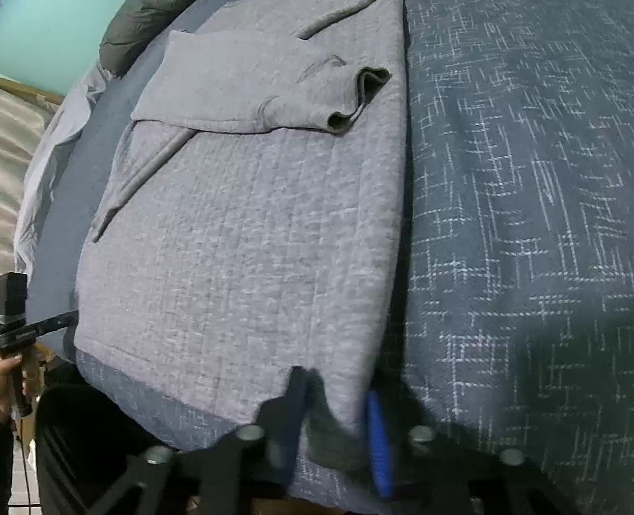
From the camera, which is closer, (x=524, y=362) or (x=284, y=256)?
(x=524, y=362)

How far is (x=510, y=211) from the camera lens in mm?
102

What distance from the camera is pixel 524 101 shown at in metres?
0.116

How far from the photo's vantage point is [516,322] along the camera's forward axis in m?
0.086

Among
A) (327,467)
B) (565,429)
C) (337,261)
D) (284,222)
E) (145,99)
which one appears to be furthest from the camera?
(145,99)

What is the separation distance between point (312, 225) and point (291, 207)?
2.2 centimetres

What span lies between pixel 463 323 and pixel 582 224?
6.4 centimetres

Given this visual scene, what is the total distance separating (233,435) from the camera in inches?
2.83

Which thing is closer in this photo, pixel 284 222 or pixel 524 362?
pixel 524 362

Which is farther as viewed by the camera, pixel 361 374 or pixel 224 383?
pixel 224 383

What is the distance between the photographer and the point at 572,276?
79 mm

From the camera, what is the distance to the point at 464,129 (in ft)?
0.424

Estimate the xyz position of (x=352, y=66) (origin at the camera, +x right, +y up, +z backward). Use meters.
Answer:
(0.021, 0.128, -0.170)

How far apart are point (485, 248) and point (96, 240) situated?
458 millimetres

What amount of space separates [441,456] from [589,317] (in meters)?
0.070

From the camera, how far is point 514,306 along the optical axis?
88 mm

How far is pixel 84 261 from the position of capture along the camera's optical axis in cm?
36.0

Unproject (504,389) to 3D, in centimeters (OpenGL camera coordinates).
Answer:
(6.3, -4.3, -8.0)

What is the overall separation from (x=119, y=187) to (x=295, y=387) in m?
0.379

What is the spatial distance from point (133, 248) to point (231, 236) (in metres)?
0.157

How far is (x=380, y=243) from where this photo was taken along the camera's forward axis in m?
0.120

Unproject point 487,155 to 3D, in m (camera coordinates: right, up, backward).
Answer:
(0.076, 0.049, -0.117)

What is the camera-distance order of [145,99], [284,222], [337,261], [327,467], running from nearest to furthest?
[327,467]
[337,261]
[284,222]
[145,99]
